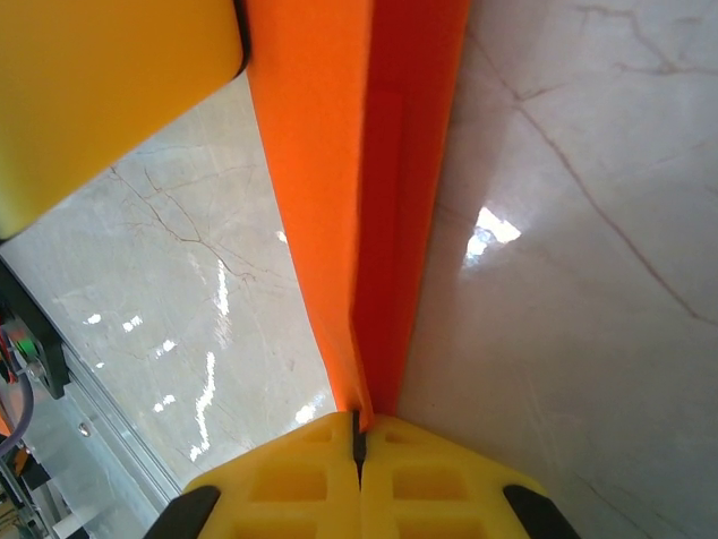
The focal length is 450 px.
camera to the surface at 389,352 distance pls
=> Around 7.6 cm.
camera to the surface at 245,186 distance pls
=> Around 8.9 cm.
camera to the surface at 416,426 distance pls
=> Around 8.5 cm.
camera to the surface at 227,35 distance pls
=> Around 6.0 cm.
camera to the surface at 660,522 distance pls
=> Around 6.1 cm.
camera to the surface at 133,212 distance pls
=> Around 12.8 cm.
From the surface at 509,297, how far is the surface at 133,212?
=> About 11.0 cm apart.
